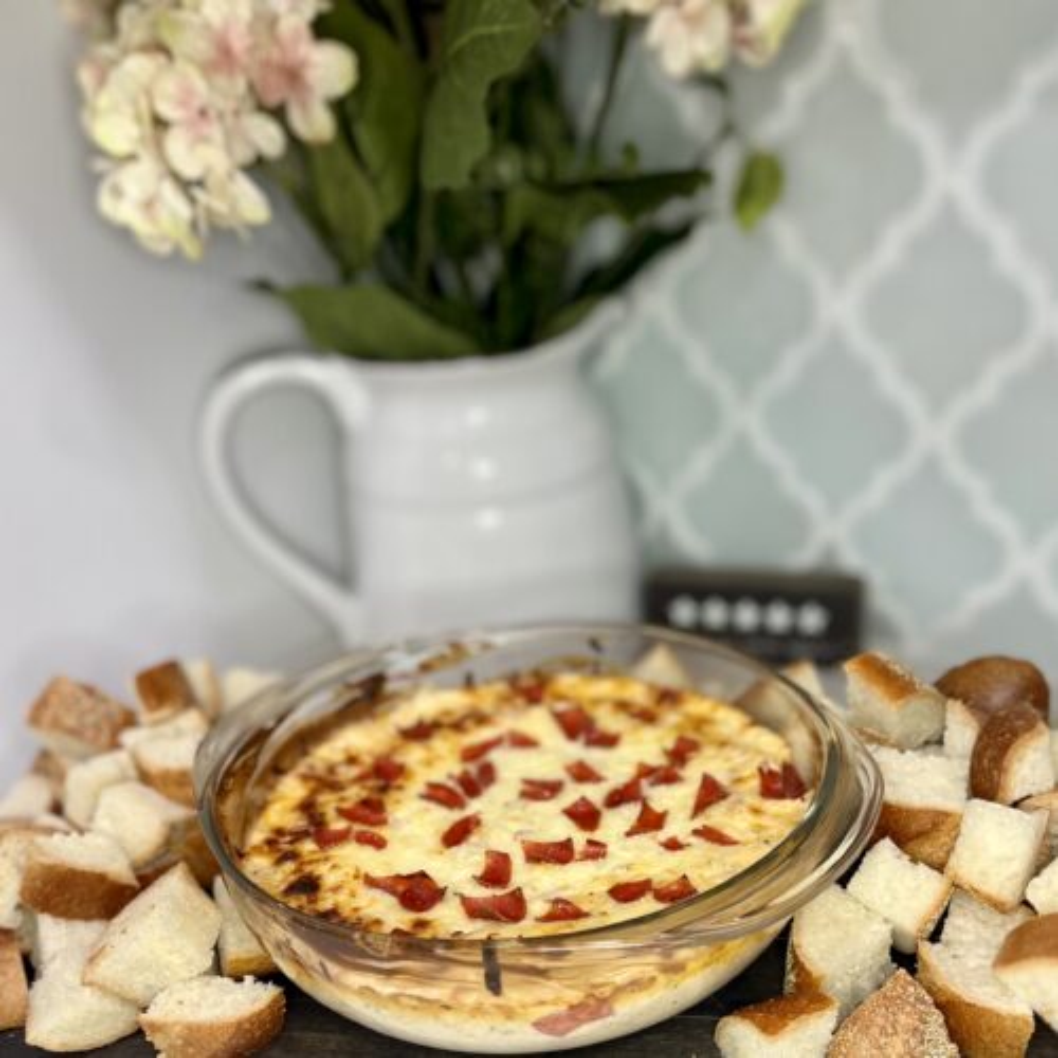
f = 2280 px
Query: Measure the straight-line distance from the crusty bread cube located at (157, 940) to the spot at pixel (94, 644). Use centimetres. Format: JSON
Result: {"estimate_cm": 24.5}
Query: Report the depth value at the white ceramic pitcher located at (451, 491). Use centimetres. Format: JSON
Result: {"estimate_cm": 97.7}
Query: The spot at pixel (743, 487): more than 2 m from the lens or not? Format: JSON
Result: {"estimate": false}
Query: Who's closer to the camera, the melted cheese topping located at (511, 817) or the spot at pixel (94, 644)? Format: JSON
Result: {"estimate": "melted cheese topping located at (511, 817)"}
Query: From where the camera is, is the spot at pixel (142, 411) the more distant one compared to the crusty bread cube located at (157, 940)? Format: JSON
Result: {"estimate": true}
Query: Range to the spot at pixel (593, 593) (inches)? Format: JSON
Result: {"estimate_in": 40.3}
